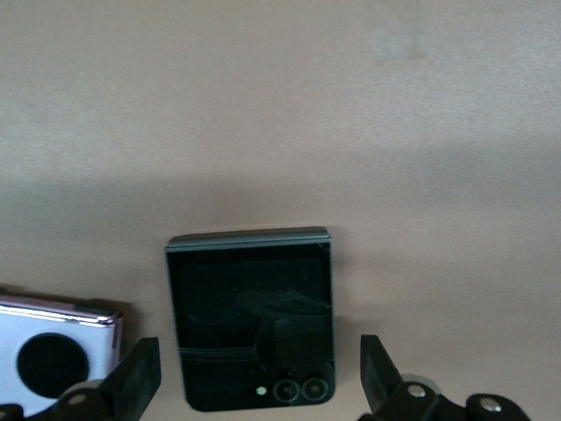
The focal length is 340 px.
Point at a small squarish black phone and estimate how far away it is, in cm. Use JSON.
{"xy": [252, 320], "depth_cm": 14.9}
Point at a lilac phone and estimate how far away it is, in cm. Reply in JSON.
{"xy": [53, 360], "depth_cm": 14.9}
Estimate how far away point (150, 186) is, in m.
0.15
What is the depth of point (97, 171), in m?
0.15
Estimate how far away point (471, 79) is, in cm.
14.7
